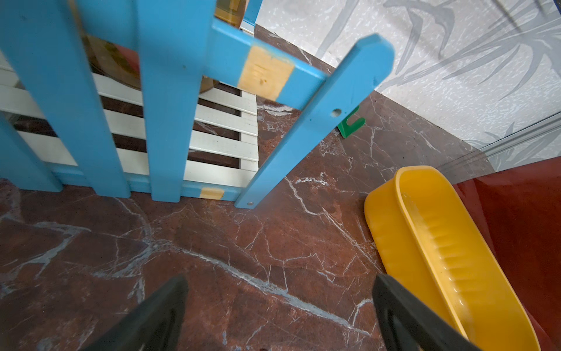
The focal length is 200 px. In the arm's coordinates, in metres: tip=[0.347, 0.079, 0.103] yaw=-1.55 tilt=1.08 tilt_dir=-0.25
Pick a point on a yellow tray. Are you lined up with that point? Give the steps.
Yellow tray: pixel (437, 256)
Going straight down, the gripper lands at: (230, 293)
Error right in the picture ~ 0.324 m
Error up in the picture ~ 0.050 m
Picture right, in the arm's axes = (cos(yaw), sin(yaw)) = (cos(-1.55), sin(-1.55)) = (0.021, -1.000)
Picture up, in the arm's axes = (-sin(yaw), cos(yaw)) = (1.000, 0.021)
Move = error right * picture right + error up * picture up = 0.324 * (0.021, -1.000) + 0.050 * (1.000, 0.021) = (0.057, -0.323) m
New position = tip + move = (0.347, 0.079) + (0.057, -0.323) = (0.404, -0.244) m
Distance to move = sqrt(0.057**2 + (-0.323)**2) = 0.328 m
Lined up (within 0.02 m)? 0.328 >= 0.02, so no
